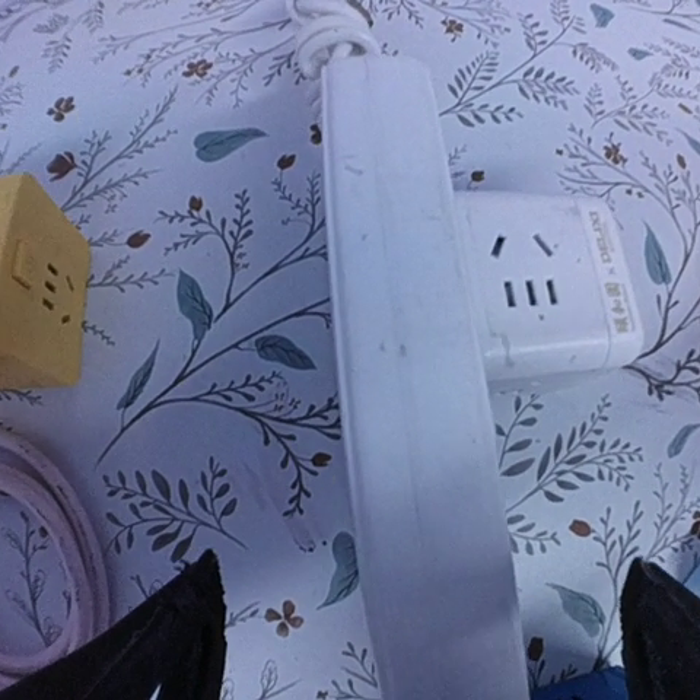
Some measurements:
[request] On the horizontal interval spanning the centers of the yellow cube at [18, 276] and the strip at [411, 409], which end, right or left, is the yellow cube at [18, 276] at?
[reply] left
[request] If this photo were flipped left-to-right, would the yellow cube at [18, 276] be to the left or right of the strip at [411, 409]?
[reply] right
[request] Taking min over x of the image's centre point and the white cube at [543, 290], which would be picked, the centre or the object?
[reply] the centre
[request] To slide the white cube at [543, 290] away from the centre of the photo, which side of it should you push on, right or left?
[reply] left
